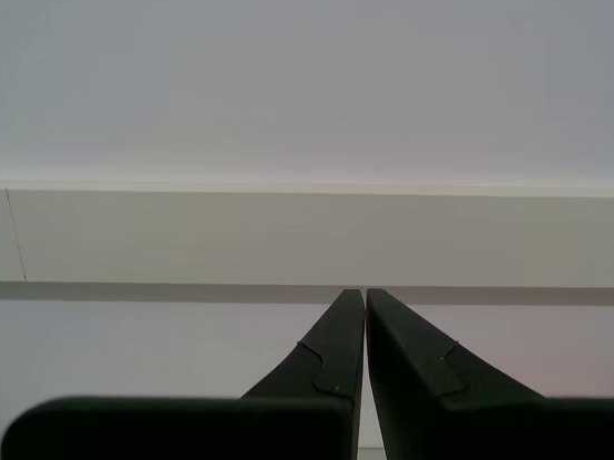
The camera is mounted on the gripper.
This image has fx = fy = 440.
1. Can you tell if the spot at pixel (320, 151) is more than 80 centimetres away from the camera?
no
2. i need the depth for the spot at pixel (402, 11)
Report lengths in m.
about 0.462 metres
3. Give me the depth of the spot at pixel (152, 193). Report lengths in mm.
about 484 millimetres
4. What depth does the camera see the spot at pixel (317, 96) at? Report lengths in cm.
about 49.3 centimetres
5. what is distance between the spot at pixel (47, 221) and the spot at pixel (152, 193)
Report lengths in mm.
about 129 millimetres
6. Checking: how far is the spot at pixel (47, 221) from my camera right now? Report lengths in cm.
about 49.6 centimetres
